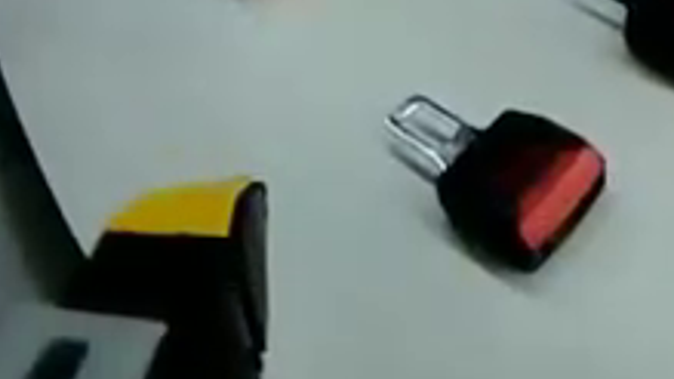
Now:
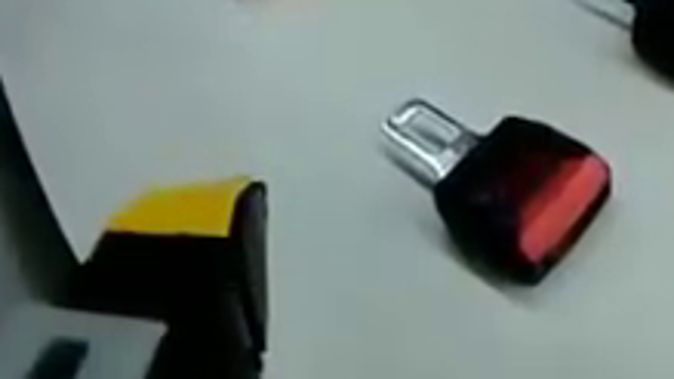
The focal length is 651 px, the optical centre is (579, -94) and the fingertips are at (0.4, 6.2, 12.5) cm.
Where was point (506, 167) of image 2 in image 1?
[505, 160]
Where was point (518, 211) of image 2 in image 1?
[517, 201]
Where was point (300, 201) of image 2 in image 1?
[300, 200]
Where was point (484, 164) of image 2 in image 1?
[483, 157]
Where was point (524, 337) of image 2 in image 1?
[522, 330]
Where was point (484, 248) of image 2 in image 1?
[484, 236]
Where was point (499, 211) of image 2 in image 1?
[499, 202]
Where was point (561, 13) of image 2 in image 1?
[555, 13]
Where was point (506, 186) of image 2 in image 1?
[505, 178]
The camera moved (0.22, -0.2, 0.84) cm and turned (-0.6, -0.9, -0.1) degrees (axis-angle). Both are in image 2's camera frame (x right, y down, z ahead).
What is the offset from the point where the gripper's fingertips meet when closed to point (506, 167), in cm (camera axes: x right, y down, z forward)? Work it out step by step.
Same point in image 1: (505, 160)
Lens distortion: too large to triangulate
Estimated depth ≈ 20.4 cm
Right of the camera ≈ -2.4 cm
Down from the camera ≈ 8.7 cm
From the fingertips = (right, down, depth) - fingertips = (-2.4, 8.7, 20.4) - (0.4, 6.2, 12.5) = (-2.8, 2.5, 7.9) cm
Is that point where the fingertips would close? no
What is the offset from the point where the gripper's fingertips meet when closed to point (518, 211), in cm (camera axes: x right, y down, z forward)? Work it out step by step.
Same point in image 1: (517, 201)
Lens distortion: too large to triangulate
Estimated depth ≈ 19.0 cm
Right of the camera ≈ -1.9 cm
Down from the camera ≈ 9.7 cm
From the fingertips = (right, down, depth) - fingertips = (-1.9, 9.7, 19.0) - (0.4, 6.2, 12.5) = (-2.3, 3.5, 6.5) cm
Is that point where the fingertips would close? no
